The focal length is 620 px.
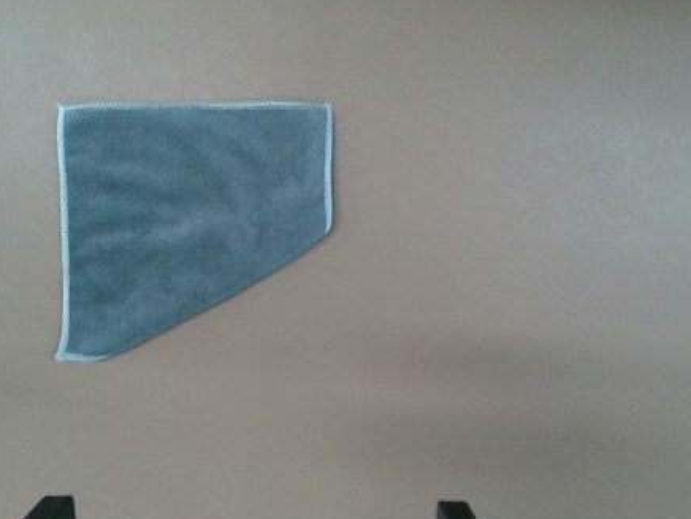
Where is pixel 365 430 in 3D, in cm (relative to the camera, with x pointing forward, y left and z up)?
(57.5, -1.8, -16.2)

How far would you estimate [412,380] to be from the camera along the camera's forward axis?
0.573 m

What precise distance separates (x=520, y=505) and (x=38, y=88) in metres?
0.588

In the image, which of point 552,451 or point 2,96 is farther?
point 552,451

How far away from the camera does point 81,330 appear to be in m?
0.545

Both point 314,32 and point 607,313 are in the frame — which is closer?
point 314,32

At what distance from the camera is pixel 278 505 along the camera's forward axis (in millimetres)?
577

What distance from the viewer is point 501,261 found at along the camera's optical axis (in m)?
0.567

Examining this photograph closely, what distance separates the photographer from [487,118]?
0.553 meters

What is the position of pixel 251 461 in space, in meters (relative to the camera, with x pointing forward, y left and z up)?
(0.570, 0.090, -0.192)

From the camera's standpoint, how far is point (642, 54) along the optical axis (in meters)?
0.558

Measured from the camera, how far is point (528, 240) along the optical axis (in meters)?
0.567

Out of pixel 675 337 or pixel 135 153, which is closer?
pixel 135 153

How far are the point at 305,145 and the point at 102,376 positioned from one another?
283 millimetres

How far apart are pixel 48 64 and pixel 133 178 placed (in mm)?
121

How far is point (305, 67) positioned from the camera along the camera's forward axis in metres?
0.537

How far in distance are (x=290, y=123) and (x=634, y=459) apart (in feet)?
1.485

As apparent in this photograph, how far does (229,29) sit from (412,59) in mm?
160

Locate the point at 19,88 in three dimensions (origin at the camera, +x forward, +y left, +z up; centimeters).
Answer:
(52.1, 28.4, 15.0)

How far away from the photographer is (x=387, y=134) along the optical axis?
0.548 m

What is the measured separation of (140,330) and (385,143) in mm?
278
